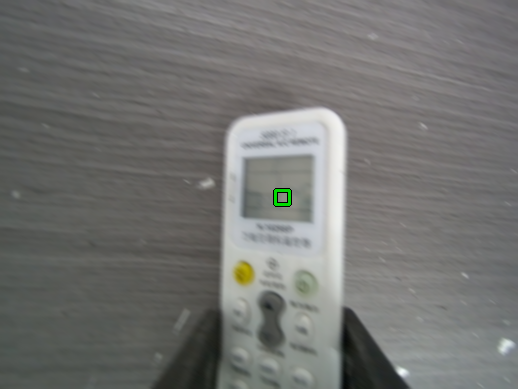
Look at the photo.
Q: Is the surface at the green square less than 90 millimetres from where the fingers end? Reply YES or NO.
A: YES
